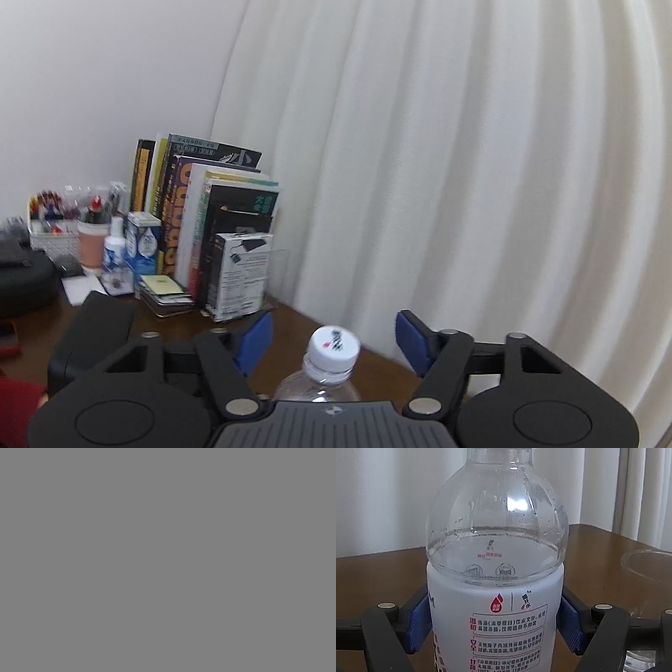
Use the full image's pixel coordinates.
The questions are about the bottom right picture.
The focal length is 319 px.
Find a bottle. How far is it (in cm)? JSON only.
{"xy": [492, 576], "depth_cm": 10.8}
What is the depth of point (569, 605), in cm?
12.0
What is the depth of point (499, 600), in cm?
10.9
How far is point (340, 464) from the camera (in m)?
0.424
